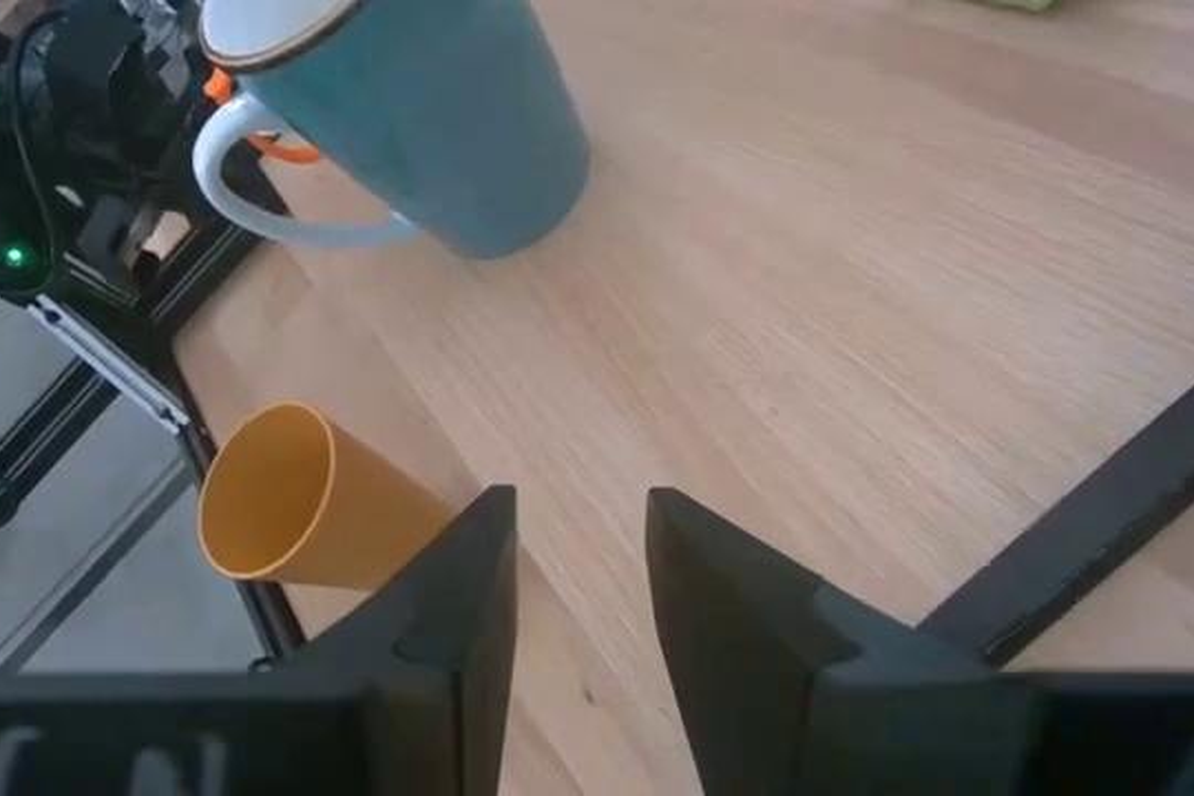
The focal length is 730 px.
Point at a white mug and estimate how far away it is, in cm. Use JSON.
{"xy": [412, 111], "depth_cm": 22.0}
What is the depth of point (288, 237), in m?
0.27
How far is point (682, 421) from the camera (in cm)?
22.8
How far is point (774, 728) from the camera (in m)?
0.07
